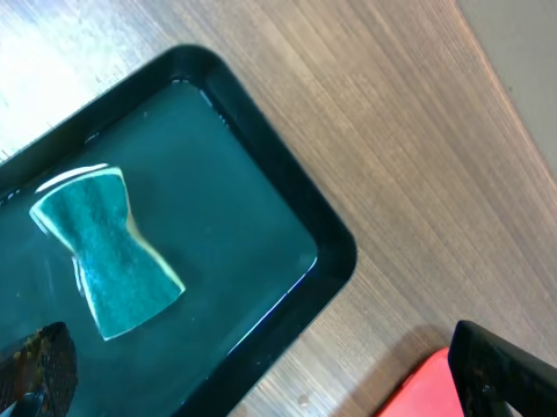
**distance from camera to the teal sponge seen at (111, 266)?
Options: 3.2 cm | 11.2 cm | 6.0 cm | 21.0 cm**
21.0 cm

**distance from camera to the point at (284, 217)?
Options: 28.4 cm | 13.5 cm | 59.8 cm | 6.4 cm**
28.4 cm

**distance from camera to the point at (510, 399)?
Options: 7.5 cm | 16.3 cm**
7.5 cm

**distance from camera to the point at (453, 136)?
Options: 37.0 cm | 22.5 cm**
37.0 cm

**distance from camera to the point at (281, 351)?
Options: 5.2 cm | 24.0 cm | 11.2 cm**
24.0 cm

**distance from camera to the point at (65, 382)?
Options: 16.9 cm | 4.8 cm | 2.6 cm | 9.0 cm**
9.0 cm

